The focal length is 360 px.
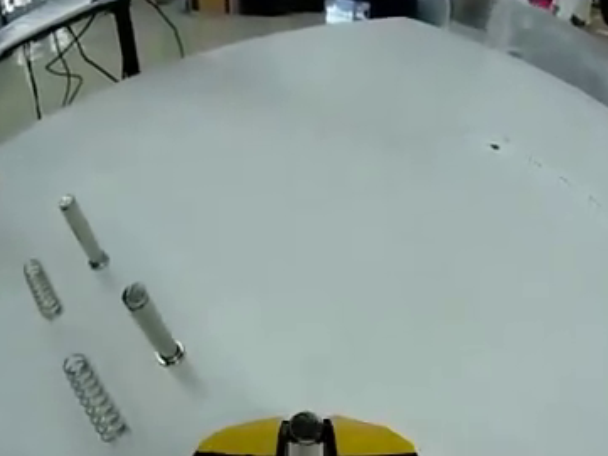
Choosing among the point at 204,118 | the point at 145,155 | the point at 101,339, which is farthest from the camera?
the point at 204,118

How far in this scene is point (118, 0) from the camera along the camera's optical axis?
42.1 cm

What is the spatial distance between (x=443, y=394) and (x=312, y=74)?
43.7cm

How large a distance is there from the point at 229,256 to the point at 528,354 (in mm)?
200

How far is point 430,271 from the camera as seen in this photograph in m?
0.223

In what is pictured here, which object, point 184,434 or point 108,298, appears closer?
point 184,434

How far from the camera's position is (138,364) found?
0.556 ft

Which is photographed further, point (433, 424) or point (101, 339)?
point (101, 339)

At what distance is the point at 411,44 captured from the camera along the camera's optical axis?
2.105ft

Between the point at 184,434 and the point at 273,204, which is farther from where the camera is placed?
the point at 273,204

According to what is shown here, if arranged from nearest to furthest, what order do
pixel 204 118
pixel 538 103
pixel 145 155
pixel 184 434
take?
pixel 184 434, pixel 145 155, pixel 204 118, pixel 538 103

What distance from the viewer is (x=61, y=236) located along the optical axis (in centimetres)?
24.1

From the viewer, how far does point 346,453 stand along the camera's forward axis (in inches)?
3.13

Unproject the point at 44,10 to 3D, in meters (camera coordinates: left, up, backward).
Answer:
(0.404, 0.366, -0.377)

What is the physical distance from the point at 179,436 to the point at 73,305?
118 millimetres

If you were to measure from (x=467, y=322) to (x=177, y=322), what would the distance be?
17.2 cm

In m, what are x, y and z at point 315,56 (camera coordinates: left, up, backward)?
(-0.021, 0.280, -0.534)

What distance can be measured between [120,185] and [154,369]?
18.3 cm

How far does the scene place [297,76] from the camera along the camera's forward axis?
0.464m

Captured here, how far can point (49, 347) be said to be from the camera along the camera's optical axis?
172mm

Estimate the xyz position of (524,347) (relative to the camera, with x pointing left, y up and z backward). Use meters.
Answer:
(-0.137, -0.069, -0.180)

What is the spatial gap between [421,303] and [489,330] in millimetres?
47

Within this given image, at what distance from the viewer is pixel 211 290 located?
0.208 m
